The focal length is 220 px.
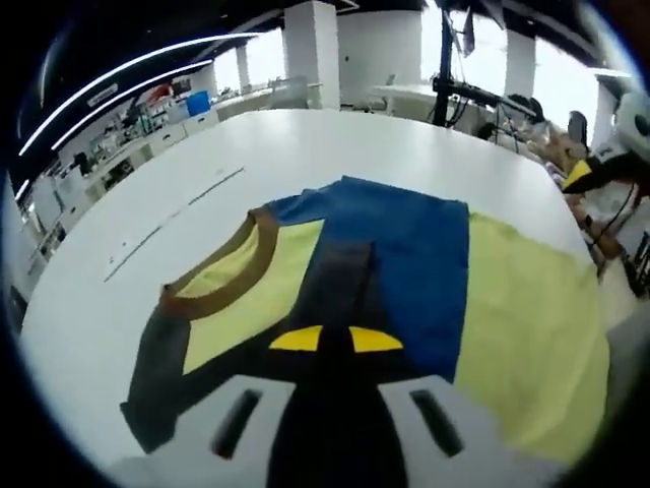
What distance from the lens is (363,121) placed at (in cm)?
49.5

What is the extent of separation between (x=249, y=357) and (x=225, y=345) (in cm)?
2.0

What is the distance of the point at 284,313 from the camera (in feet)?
0.443

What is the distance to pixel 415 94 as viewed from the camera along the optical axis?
1.474m

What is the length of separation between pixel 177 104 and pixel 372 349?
2887mm

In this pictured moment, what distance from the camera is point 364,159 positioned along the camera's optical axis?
310mm

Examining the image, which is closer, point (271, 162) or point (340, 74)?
point (271, 162)

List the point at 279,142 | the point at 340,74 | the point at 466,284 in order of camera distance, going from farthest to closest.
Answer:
the point at 340,74
the point at 279,142
the point at 466,284

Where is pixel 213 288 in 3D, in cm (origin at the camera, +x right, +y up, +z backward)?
(-9.6, -3.9, -14.9)

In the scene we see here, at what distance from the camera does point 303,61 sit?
293.6 cm

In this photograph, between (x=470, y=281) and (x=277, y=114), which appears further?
(x=277, y=114)

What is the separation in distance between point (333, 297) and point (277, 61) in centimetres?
521.5

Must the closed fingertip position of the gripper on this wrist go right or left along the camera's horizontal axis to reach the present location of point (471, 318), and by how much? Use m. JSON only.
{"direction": "right", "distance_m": 0.100}

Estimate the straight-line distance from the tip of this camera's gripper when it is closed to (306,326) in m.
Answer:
0.015

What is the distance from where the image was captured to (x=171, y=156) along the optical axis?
1.659 feet

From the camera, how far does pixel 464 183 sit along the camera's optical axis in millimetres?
253

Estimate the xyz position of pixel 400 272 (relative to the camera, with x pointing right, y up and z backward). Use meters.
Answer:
(0.050, -0.025, -0.152)

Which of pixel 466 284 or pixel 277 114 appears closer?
pixel 466 284

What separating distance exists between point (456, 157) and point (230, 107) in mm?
2680

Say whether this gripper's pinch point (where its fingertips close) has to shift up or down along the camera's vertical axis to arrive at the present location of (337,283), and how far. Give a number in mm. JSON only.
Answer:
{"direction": "up", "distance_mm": 20}

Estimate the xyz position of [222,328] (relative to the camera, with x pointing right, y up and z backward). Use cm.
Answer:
(-7.7, -6.2, -12.5)

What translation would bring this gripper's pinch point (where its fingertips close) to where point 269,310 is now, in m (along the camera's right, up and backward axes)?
(-0.041, 0.002, -0.013)

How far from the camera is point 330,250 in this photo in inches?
6.75

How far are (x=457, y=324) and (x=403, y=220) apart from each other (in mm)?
107

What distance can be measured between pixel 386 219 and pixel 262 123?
0.578 meters

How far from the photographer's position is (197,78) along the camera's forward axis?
11.242ft

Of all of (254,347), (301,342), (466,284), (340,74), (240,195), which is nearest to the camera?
(301,342)
